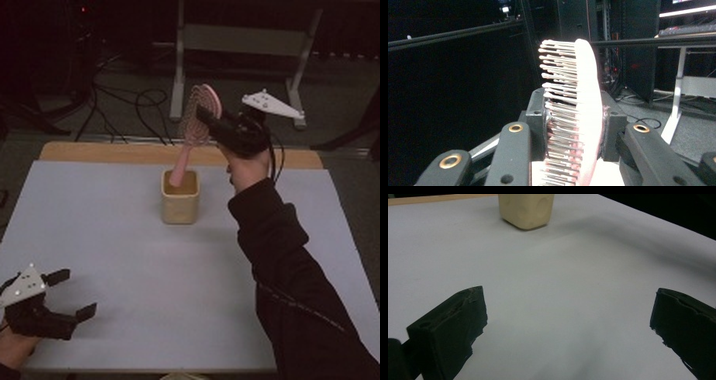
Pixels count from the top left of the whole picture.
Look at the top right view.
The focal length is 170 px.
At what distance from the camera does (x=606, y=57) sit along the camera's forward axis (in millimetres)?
1732

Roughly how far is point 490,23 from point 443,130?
765 millimetres

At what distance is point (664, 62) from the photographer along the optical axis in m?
1.646

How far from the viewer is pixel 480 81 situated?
1158 mm

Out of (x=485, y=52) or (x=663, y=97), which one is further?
(x=663, y=97)

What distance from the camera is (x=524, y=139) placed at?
0.067 meters

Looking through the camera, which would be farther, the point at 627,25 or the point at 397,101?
the point at 627,25

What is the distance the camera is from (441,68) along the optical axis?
97.2cm

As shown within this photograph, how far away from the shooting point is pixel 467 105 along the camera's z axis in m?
1.121

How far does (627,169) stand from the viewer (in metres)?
0.073

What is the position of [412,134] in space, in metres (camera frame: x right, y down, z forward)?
(-0.763, 0.226, 0.915)

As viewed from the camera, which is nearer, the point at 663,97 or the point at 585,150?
the point at 585,150

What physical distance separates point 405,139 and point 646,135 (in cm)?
119.0

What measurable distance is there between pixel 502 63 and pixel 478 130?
1.703 feet

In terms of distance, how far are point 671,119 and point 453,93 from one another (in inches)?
63.29

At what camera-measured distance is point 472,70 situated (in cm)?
110.3

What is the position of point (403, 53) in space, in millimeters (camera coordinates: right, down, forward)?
(-744, -198, 837)

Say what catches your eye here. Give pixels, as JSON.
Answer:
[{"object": "hairbrush", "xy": [577, 112]}]
